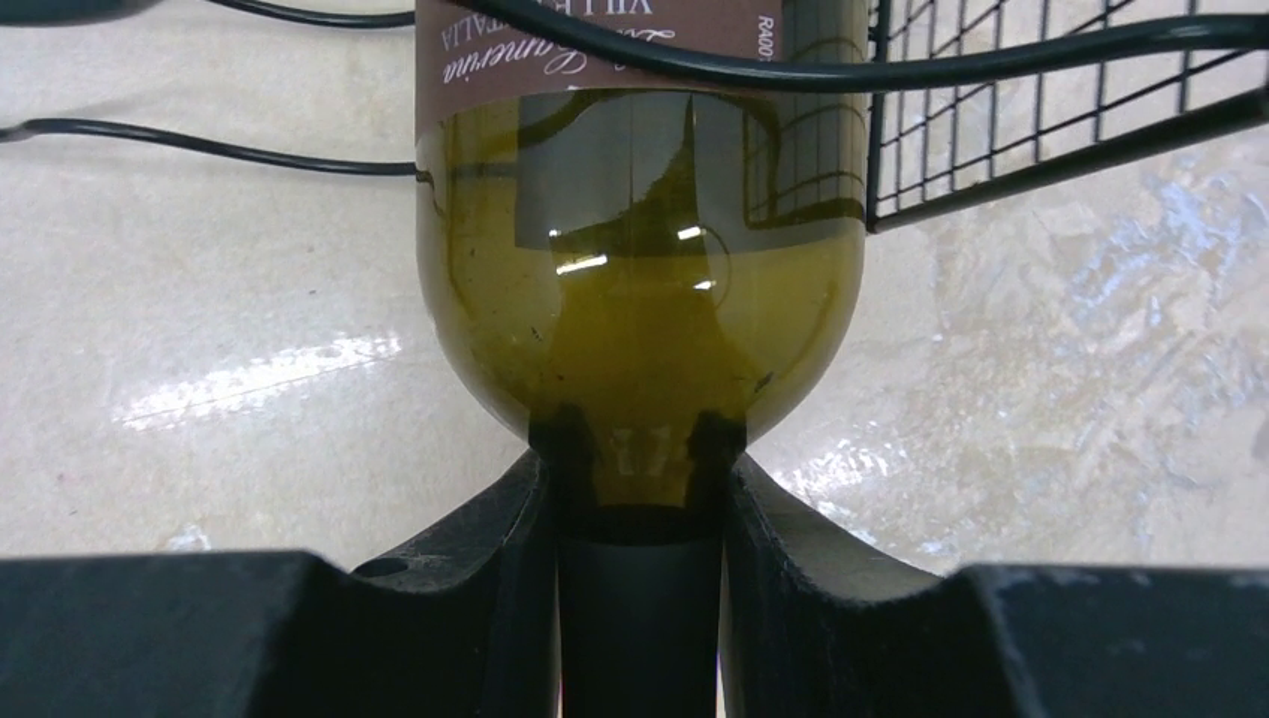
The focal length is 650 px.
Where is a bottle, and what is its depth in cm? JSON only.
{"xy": [641, 208], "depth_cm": 8.9}
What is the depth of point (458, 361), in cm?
11.1
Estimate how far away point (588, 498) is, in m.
0.109
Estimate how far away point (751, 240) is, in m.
0.093
